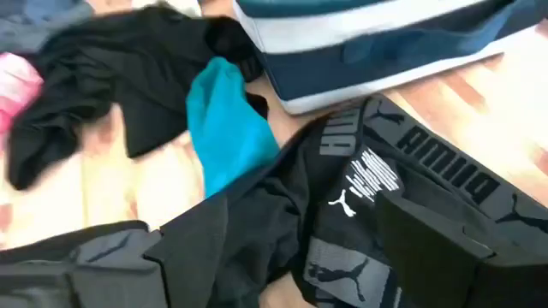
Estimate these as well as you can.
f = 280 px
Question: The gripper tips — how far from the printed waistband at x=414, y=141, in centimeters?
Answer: 15.7 centimeters

